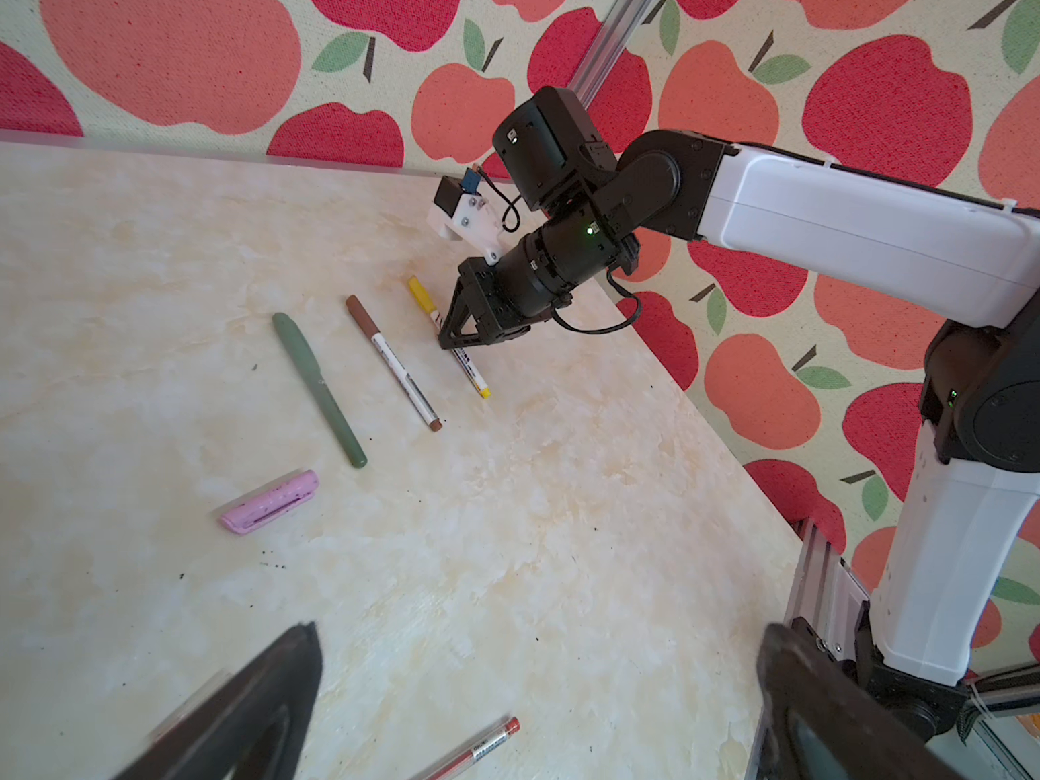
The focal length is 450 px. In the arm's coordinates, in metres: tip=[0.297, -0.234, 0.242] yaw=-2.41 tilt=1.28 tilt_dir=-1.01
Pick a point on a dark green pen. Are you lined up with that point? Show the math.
Dark green pen: at (319, 388)
Where the gripper would land, going straight down: (305, 776)
Error right in the picture ≈ -0.065 m (measured parallel to the ground, though from here the point appears right of the landing spot)
Error up in the picture ≈ 0.218 m
Picture right, in the arm's axes = (cos(yaw), sin(yaw)) = (cos(-2.41), sin(-2.41)) = (-0.744, -0.668)
Picture up, in the arm's axes = (-sin(yaw), cos(yaw)) = (0.668, -0.744)
Move = error right × picture right + error up × picture up = -0.065 × (-0.744, -0.668) + 0.218 × (0.668, -0.744) = (0.194, -0.119) m
Goal = tip + move = (0.297, -0.234) + (0.194, -0.119) = (0.491, -0.353) m
Length of the move = √(0.194² + (-0.119)²) = 0.228 m
Lined up (within 0.02 m)? 0.228 ≥ 0.02, so no
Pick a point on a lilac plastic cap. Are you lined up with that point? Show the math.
Lilac plastic cap: at (270, 501)
Where the gripper would land, going straight down: (305, 776)
Error right in the picture ≈ -0.065 m
Error up in the picture ≈ 0.125 m
Picture right, in the arm's axes = (cos(yaw), sin(yaw)) = (cos(-2.41), sin(-2.41)) = (-0.744, -0.668)
Picture up, in the arm's axes = (-sin(yaw), cos(yaw)) = (0.668, -0.744)
Move = error right × picture right + error up × picture up = -0.065 × (-0.744, -0.668) + 0.125 × (0.668, -0.744) = (0.132, -0.050) m
Goal = tip + move = (0.297, -0.234) + (0.132, -0.050) = (0.429, -0.284) m
Length of the move = √(0.132² + (-0.050)²) = 0.141 m
Lined up (within 0.02 m)? 0.141 ≥ 0.02, so no
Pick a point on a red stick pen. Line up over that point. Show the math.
Red stick pen: at (460, 758)
Where the gripper would land, going straight down: (305, 776)
Error right in the picture ≈ 0.086 m
Error up in the picture ≈ 0.012 m
Picture right, in the arm's axes = (cos(yaw), sin(yaw)) = (cos(-2.41), sin(-2.41)) = (-0.744, -0.668)
Picture up, in the arm's axes = (-sin(yaw), cos(yaw)) = (0.668, -0.744)
Move = error right × picture right + error up × picture up = 0.086 × (-0.744, -0.668) + 0.012 × (0.668, -0.744) = (-0.056, -0.066) m
Goal = tip + move = (0.297, -0.234) + (-0.056, -0.066) = (0.241, -0.300) m
Length of the move = √((-0.056)² + (-0.066)²) = 0.087 m
Lined up before moving (within 0.02 m)? 0.087 ≥ 0.02, so no
